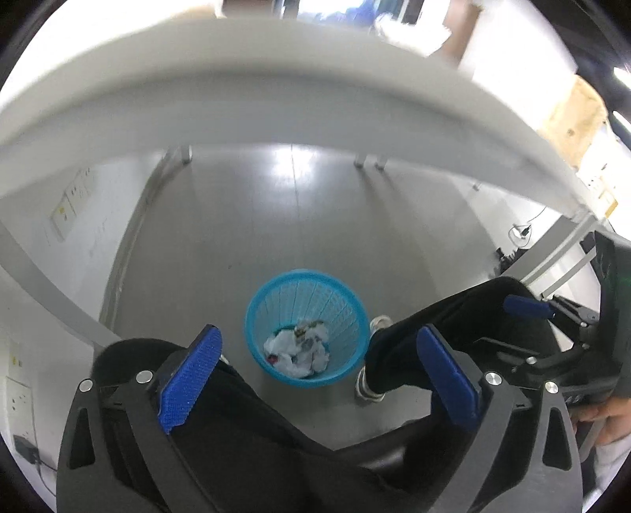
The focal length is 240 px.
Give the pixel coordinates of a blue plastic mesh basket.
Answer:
[308, 294]

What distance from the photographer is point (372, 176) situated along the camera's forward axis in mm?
1344

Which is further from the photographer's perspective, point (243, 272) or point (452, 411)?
point (243, 272)

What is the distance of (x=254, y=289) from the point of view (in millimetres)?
788

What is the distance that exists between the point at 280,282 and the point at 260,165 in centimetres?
87.5

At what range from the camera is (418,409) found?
25.25 inches

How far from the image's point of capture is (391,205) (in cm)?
120.9

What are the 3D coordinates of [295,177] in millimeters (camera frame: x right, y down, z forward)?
(-118, -429, 1182)

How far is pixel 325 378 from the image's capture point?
43.8 cm

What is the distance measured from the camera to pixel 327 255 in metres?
0.93

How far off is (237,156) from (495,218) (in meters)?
1.86

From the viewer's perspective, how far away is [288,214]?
1.02 m

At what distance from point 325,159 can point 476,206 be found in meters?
1.14

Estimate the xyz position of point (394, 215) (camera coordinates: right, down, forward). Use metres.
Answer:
(0.382, -0.235, 1.167)

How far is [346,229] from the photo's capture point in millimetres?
1038

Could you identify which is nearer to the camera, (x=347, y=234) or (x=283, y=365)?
(x=283, y=365)

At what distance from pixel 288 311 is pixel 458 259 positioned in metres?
0.92

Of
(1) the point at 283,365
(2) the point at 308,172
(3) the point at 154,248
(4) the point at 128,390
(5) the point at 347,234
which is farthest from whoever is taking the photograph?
(2) the point at 308,172
